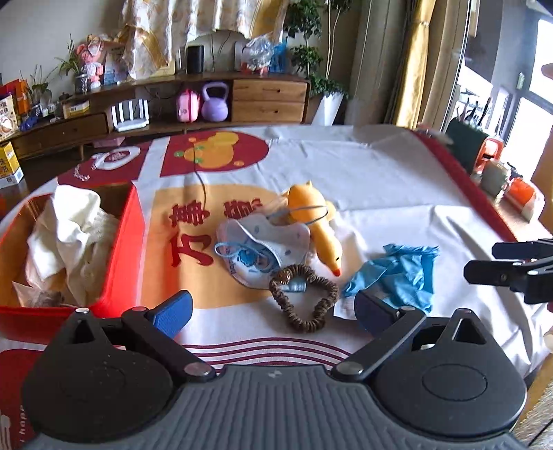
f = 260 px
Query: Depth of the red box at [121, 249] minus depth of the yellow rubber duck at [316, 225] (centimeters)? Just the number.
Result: -6.9
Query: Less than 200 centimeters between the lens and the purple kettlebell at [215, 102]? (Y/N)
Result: Y.
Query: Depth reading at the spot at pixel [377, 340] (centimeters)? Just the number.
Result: 7.5
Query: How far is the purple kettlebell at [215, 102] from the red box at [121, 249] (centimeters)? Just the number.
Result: 154.6
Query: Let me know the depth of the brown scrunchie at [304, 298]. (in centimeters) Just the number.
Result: 24.9
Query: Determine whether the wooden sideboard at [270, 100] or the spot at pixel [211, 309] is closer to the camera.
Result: spot at pixel [211, 309]
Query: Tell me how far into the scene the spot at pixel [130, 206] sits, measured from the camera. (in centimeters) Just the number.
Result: 25.0
